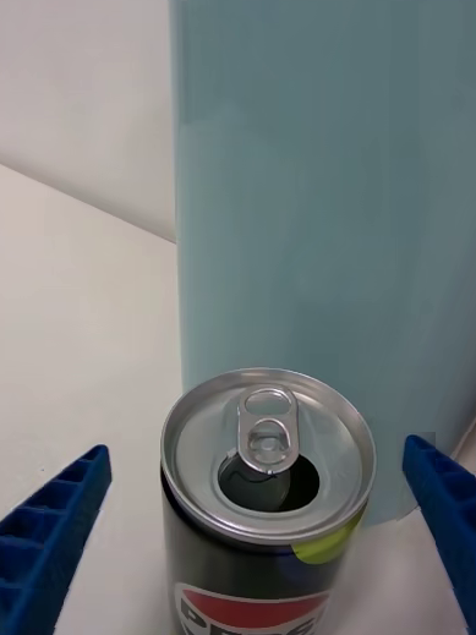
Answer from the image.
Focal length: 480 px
farther item, pixel 389,181 vs the can at 267,512	pixel 389,181
closer to viewer pixel 80,568 vs pixel 132,89	pixel 80,568
pixel 141,375/pixel 217,304 farther from lens	pixel 141,375
the can at 267,512 to pixel 389,181 dist	3.4 in
pixel 55,80 range from camera	17.1 in
